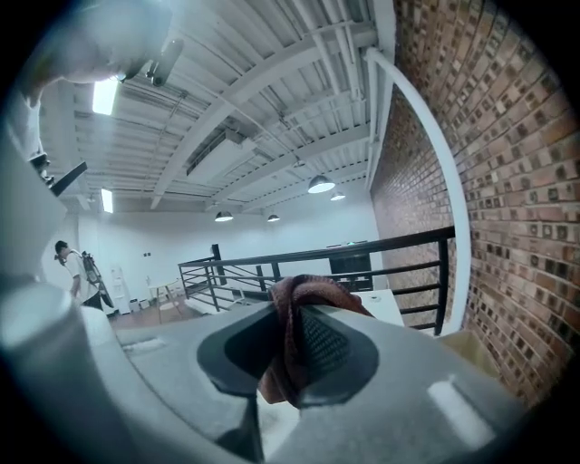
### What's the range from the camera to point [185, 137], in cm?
Looks like 156.9 cm.

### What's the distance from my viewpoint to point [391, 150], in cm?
I'd say 161.0 cm.

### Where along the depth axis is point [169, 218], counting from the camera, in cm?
348.1 cm from the camera.

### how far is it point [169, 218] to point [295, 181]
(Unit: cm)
Roughly 440.6 cm in a straight line.

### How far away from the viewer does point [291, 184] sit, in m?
Roughly 4.894 m from the viewpoint.

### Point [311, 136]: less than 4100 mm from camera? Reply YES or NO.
YES

